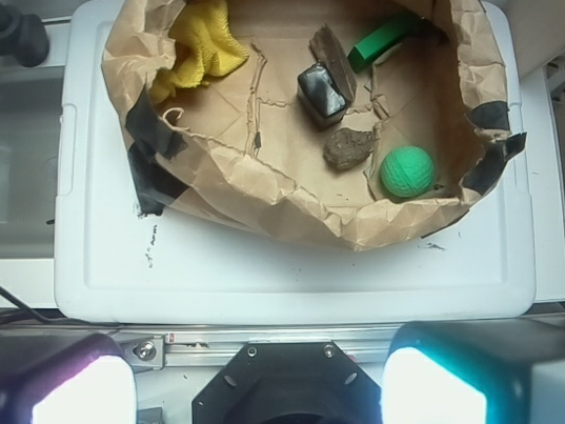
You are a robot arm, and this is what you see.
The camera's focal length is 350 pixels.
Would the spot at pixel [23, 2] be more than 70 cm from the camera in this shot? Reply YES or NO. NO
Give me the depth of the green ball located at [407, 170]. Give it in cm. Number only. 26.9
How far is it from the black box located at [322, 89] over to the brown paper basin located at [275, 190]? Give it in cm. Number only. 12.2
i need the depth for the brown cork-like chunk located at [350, 146]
Give it in cm. Number only. 28.0
Depth ordering question: the brown paper basin located at [275, 190] in front of the black box located at [322, 89] relative to the camera? Reply YES or NO. YES
Along the viewing direction, how far away is the green rectangular block located at [382, 38]? Give it in cm. Number only. 28.9
Which is farther from the spot the photo was taken from, the spot at pixel [484, 178] or the spot at pixel [361, 116]? spot at pixel [361, 116]
